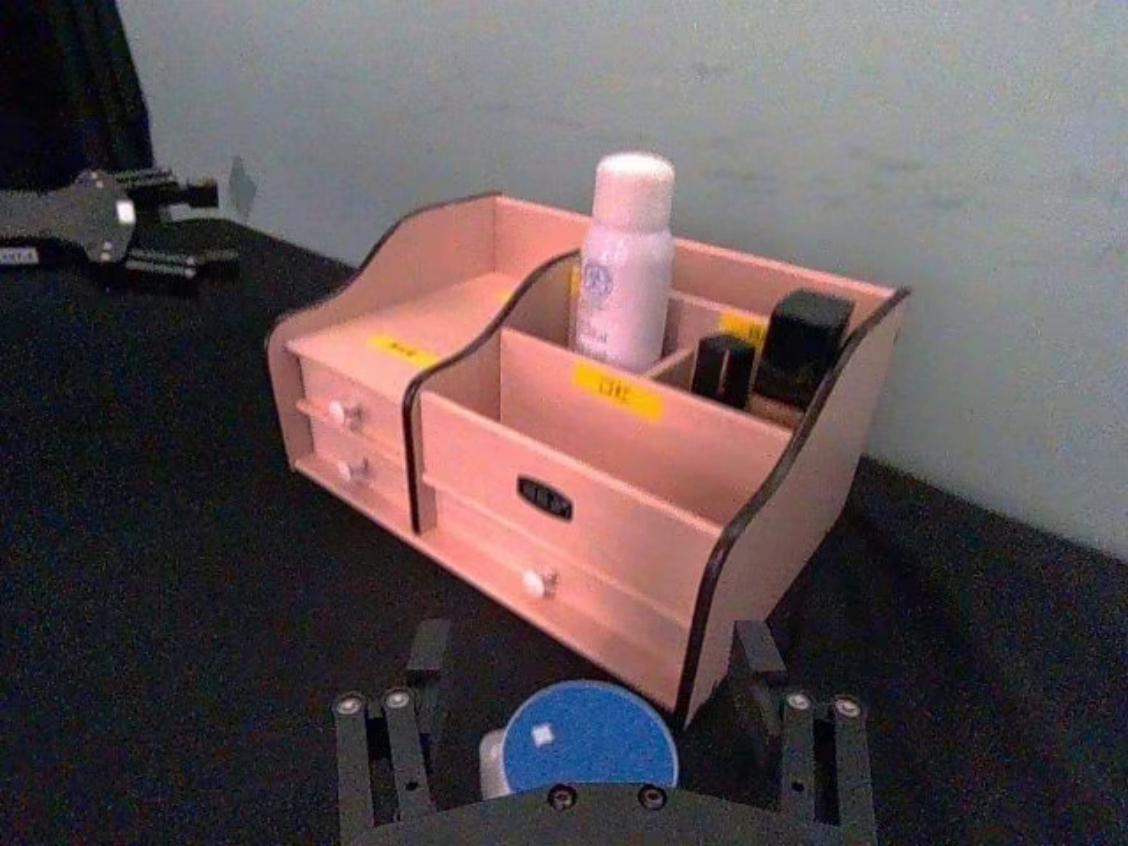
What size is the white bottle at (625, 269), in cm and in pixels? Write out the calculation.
Actual size ≈ 9.7 cm
Endpoints: (616, 365), (637, 153)
Size in pixels = √((637 - 616)² + (365 - 153)²) = 213 px
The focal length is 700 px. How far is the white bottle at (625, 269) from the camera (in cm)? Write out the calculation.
Distance = focal length · actual size / size in pixels = 700 · 9.7 / 213 = 31.9 cm
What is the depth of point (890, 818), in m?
0.252
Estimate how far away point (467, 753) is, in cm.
27.0
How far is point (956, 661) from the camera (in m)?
0.313
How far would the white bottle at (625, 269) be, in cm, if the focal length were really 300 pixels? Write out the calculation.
Distance = focal length · actual size / size in pixels = 300 · 9.7 / 213 = 13.7 cm
